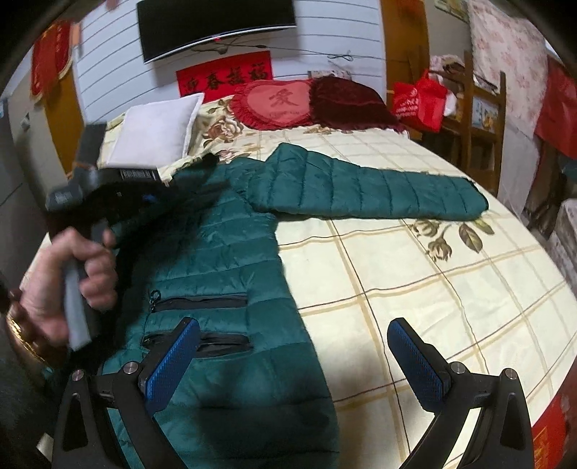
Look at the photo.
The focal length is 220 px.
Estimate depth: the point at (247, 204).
340 millimeters
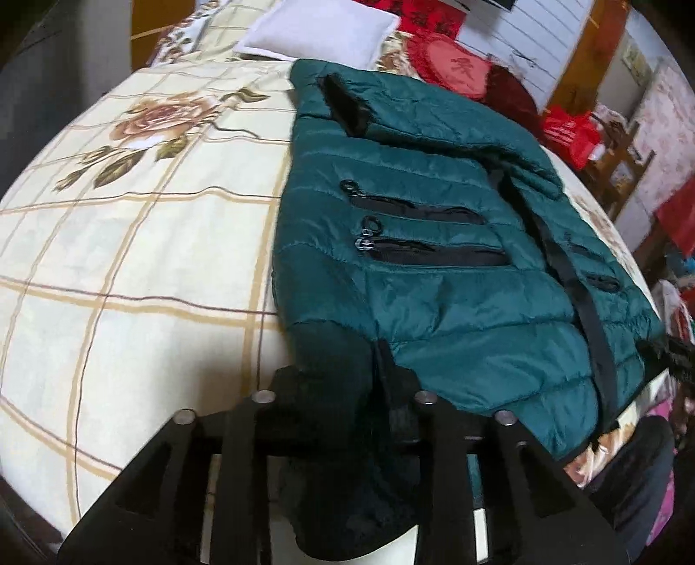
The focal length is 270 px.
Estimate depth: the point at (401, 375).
91 millimeters
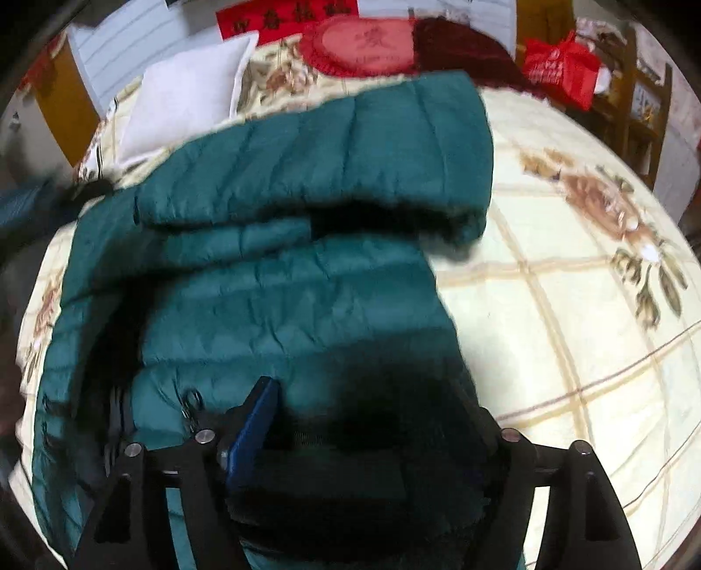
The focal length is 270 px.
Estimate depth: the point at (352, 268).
152 millimeters
